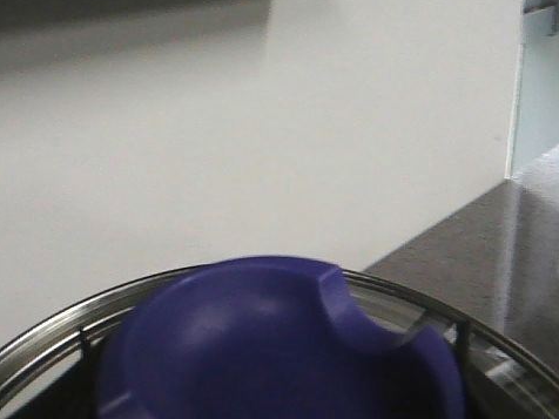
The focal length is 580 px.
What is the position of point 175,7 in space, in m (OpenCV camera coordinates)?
(-0.063, -0.122, 0.352)

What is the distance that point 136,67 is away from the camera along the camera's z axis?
13.62 inches

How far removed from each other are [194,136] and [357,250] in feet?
0.786

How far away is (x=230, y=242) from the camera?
44.2 centimetres

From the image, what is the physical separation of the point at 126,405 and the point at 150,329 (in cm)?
1.9

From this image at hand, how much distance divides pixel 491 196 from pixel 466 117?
0.127m

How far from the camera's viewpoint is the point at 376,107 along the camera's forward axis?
0.517m

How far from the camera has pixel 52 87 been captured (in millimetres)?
315

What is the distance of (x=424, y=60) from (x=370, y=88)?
0.080 m

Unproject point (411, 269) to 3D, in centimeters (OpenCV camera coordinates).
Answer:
(13.2, 6.0, 57.9)

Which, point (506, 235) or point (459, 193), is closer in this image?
point (506, 235)

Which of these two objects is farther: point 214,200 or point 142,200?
point 214,200

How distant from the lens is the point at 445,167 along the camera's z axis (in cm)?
63.6

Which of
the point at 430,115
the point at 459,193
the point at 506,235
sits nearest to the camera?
the point at 430,115

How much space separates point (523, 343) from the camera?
0.476 m

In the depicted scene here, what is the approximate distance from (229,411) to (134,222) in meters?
0.288

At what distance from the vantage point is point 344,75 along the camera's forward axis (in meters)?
0.475

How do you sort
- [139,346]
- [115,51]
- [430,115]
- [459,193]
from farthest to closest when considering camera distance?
[459,193] > [430,115] > [115,51] > [139,346]

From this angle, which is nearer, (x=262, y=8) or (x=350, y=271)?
(x=350, y=271)

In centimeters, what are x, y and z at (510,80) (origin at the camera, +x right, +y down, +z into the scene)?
(26.6, -14.9, 67.2)

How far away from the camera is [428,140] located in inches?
23.32

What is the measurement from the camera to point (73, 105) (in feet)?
1.070

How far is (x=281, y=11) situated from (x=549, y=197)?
451mm
